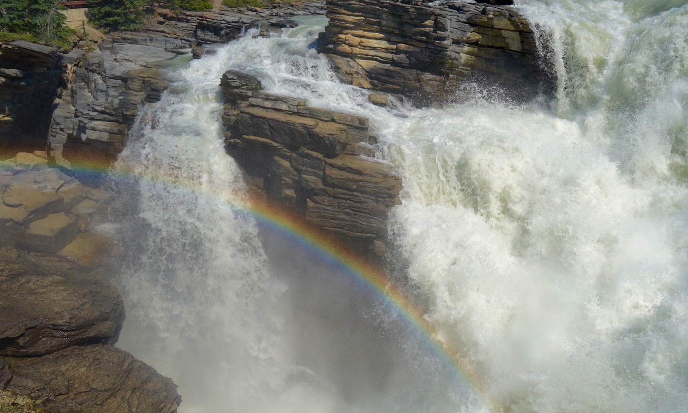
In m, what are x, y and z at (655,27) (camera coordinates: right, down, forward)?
(8.23, -4.71, 11.55)

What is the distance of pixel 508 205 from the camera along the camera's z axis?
10.7 m

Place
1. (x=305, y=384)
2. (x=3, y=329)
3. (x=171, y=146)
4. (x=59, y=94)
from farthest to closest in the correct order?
1. (x=59, y=94)
2. (x=171, y=146)
3. (x=305, y=384)
4. (x=3, y=329)

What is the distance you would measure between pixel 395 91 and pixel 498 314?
8653 millimetres

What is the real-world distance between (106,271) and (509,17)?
1432cm

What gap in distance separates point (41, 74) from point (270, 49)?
8586 millimetres

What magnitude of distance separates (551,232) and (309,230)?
5.89 m

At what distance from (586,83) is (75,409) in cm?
1437

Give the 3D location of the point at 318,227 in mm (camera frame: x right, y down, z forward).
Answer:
(-621, 523, 11715)

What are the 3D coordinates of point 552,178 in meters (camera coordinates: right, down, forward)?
(4.92, -0.67, 10.57)

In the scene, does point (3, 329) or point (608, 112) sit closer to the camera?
point (3, 329)

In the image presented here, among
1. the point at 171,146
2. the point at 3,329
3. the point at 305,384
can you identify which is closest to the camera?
the point at 3,329

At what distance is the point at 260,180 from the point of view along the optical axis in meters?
13.5

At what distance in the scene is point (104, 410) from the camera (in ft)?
29.5

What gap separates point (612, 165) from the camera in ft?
34.8

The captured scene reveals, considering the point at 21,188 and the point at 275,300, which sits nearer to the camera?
the point at 275,300

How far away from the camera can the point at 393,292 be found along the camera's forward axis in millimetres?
11102

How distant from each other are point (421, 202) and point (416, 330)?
3099 mm

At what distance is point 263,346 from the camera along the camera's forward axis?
465 inches

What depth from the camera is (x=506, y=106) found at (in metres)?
14.3

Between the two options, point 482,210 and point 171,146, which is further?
point 171,146

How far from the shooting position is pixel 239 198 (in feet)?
44.3

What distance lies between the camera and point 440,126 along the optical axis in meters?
13.1
